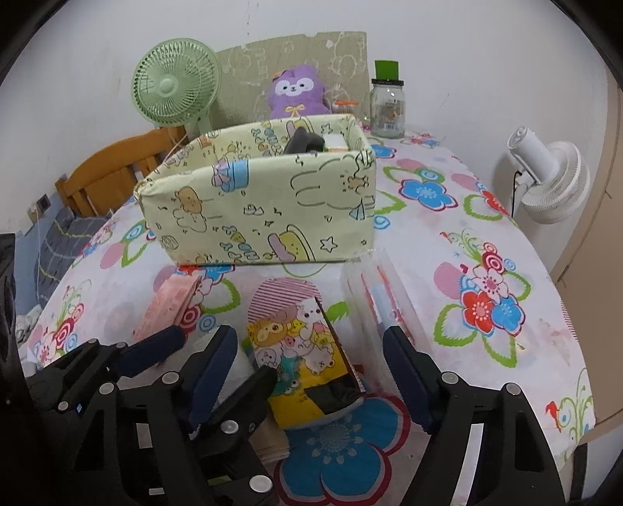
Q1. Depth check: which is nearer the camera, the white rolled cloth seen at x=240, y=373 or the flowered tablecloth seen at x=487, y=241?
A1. the white rolled cloth

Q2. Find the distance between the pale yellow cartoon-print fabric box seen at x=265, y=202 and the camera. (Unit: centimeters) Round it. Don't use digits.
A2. sixteen centimetres

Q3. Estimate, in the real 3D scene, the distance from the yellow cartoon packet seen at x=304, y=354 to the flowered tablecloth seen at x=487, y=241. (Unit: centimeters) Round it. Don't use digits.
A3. twenty-two centimetres

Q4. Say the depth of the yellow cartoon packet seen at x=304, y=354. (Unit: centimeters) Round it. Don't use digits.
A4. thirteen centimetres

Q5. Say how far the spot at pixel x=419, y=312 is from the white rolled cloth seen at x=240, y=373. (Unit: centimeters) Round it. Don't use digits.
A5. thirteen centimetres

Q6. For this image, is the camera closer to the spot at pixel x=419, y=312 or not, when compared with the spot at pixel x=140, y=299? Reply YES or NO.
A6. YES

